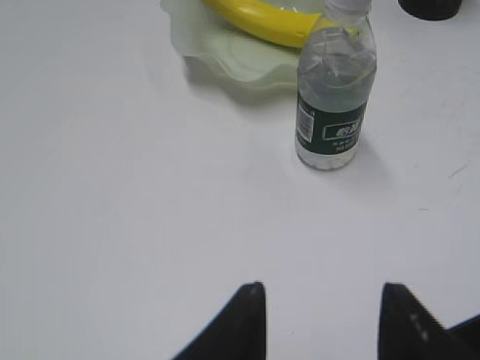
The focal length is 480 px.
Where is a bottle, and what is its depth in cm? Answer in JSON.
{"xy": [338, 56], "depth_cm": 34.0}
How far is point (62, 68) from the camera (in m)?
0.49
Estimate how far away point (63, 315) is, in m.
0.34
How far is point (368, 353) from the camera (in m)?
0.34
